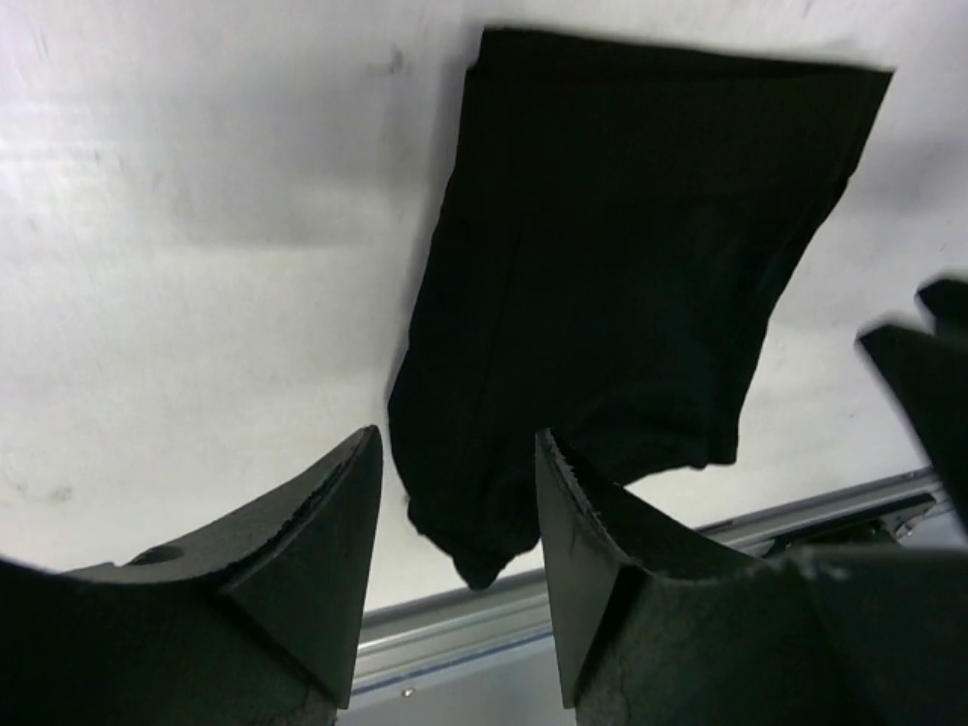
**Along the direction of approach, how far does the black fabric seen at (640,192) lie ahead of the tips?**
0.096 m

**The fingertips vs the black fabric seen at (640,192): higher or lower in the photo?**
lower

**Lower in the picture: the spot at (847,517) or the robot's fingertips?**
the spot at (847,517)

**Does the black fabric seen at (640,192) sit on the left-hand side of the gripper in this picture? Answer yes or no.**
no

